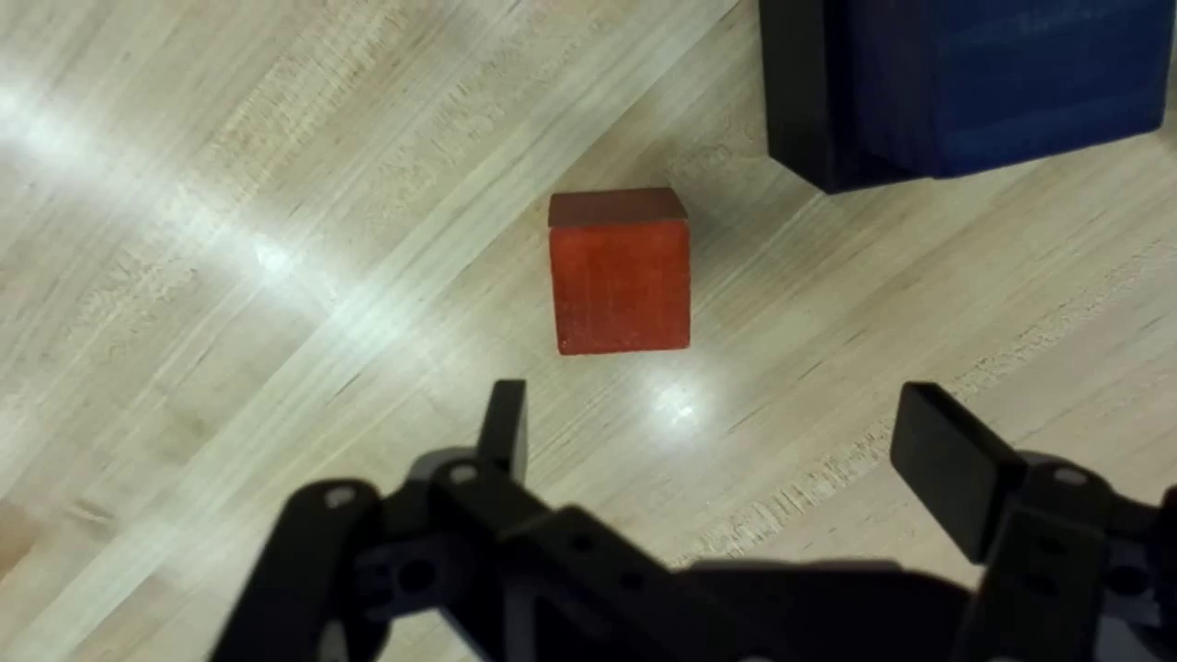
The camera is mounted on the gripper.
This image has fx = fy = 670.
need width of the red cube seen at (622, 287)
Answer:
approximately 4.9 centimetres
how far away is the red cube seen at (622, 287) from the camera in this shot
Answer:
approximately 24.0 centimetres
